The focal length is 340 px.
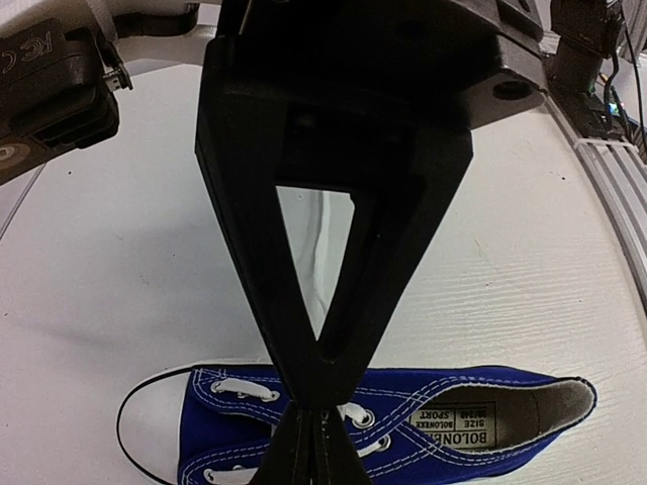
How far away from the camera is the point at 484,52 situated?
0.051 meters

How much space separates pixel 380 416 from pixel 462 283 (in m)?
0.132

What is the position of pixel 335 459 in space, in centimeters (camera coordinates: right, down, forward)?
(0.4, 4.7, 6.2)

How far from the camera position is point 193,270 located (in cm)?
26.4

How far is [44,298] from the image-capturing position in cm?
26.4

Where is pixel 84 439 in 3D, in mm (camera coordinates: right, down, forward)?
(-171, 151, 186)

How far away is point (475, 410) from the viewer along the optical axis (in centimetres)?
16.1

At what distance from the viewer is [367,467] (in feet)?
0.397

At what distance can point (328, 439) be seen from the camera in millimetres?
70

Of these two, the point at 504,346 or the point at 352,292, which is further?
the point at 504,346

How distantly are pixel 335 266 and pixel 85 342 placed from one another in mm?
217

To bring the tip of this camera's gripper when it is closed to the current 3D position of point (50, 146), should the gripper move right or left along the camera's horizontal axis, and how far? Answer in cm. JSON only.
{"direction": "left", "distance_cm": 6.8}

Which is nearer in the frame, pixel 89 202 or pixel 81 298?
pixel 81 298

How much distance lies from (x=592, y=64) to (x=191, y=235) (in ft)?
1.578

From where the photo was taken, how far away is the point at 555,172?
280 millimetres

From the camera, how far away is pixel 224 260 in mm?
266

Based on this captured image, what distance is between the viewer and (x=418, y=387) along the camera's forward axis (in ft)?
0.452

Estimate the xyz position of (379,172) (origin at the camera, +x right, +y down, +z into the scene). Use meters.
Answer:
(0.015, -0.015, 0.077)

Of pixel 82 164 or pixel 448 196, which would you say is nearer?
pixel 448 196

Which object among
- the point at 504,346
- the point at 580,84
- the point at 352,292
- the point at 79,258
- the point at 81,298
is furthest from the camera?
the point at 580,84

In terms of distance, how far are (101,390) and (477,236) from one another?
314 millimetres

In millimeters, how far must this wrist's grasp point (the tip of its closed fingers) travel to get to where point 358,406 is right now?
50

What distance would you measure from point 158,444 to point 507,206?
12.06 inches

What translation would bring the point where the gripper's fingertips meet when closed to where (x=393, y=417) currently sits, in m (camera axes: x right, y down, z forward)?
(0.033, 0.025, 0.035)

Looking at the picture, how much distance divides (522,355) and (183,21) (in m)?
0.250

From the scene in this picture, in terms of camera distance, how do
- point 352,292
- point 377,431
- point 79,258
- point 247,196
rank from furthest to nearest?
1. point 79,258
2. point 377,431
3. point 352,292
4. point 247,196

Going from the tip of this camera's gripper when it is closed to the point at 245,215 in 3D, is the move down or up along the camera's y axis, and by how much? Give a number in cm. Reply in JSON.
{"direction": "up", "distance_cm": 5.6}
